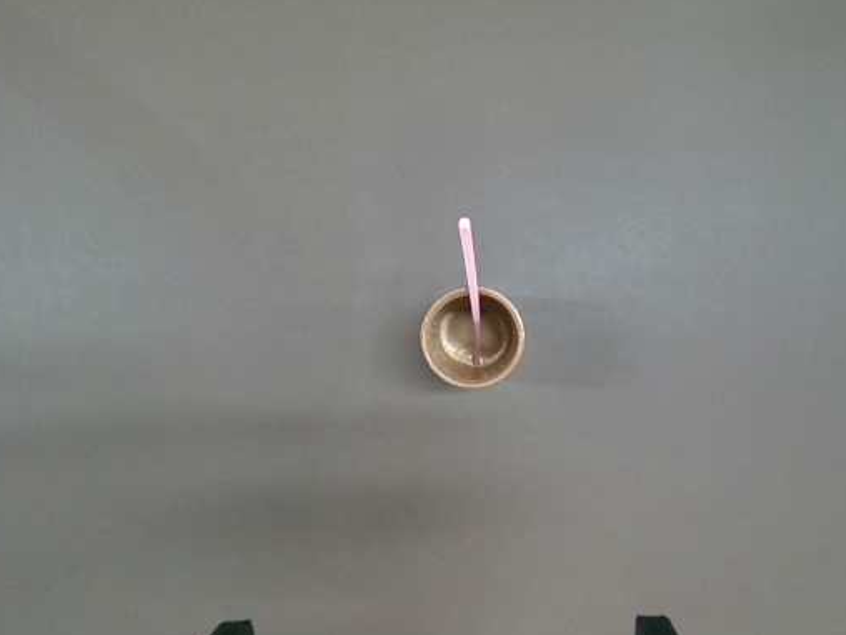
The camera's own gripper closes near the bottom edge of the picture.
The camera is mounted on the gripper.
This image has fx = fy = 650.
### Which way to the cup at pixel (442, 359) from the tool tip, left or right? Answer in JSON.
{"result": "left"}

### in gripper frame, up/down to the cup at pixel (442, 359) (inches)? Answer in JSON. Positive means down.
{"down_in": -1.7}

### Distance the end effector must still advance to come level with the cup at pixel (442, 359) (inches)? Answer in JSON.
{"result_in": 16.0}

